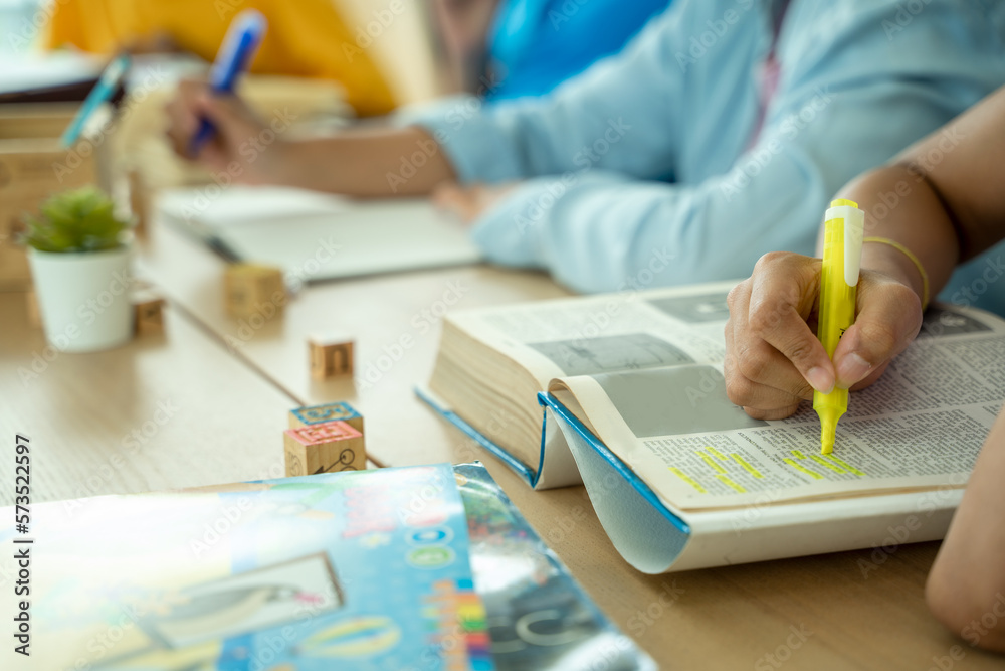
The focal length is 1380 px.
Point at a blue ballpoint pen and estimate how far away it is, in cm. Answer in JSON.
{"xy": [231, 64], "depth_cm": 121.7}
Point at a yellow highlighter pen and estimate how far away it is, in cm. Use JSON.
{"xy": [837, 302], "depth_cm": 62.7}
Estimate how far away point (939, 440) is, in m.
0.63
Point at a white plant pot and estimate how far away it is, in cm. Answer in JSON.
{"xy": [83, 298], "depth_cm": 86.7}
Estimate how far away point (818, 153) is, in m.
0.91
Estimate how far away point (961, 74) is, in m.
0.91
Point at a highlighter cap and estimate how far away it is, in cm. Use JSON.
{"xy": [849, 235], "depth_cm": 62.3}
